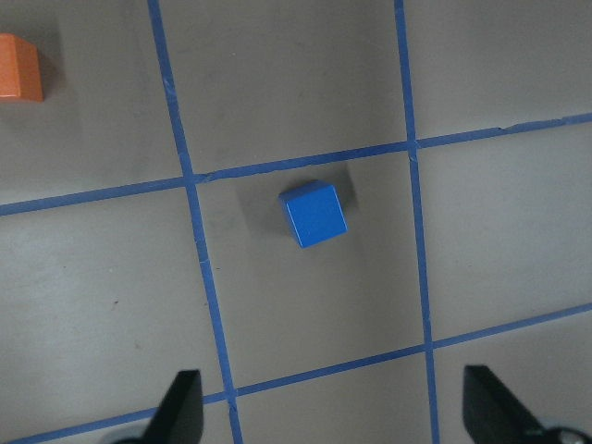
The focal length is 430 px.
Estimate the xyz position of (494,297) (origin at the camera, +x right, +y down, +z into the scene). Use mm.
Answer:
(237, 91, 518)

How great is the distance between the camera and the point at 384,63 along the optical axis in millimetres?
442

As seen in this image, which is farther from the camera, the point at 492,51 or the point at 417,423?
the point at 417,423

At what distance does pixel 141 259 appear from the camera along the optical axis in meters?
0.431

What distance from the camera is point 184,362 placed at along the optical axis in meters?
0.458

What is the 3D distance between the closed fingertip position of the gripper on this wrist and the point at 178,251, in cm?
30.8

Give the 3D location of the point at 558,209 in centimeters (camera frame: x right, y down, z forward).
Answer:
(31.1, -1.5, 51.3)

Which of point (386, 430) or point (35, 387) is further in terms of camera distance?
point (386, 430)

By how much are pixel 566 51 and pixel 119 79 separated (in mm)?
476

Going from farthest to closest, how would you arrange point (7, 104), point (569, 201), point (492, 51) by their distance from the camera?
point (569, 201) > point (492, 51) > point (7, 104)

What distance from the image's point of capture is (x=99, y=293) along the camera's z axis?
0.429 meters

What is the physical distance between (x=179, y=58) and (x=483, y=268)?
1.325 feet

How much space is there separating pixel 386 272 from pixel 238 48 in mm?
282

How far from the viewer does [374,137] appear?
45.4cm

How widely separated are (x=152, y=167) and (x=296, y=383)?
0.283 meters

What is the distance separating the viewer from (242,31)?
0.411 m

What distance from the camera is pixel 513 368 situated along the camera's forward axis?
0.543 metres

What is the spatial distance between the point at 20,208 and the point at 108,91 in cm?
13.7

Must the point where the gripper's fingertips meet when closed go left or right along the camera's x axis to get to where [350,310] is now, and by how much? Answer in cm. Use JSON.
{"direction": "right", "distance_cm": 4.7}

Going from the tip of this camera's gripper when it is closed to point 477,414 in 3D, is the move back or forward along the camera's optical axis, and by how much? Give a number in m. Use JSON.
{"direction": "back", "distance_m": 0.027}

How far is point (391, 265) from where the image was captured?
19.07 inches

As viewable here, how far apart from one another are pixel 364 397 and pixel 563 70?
1.438 ft

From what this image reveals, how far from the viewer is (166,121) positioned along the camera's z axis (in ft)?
1.352

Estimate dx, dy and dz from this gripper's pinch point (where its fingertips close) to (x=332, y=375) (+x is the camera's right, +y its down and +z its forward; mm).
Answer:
(28, 118, 335)

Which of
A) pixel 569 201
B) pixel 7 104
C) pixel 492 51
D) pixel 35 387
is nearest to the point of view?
pixel 7 104

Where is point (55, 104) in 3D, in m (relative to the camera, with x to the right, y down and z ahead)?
(-0.221, -0.107, 0.391)

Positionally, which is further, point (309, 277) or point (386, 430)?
point (386, 430)
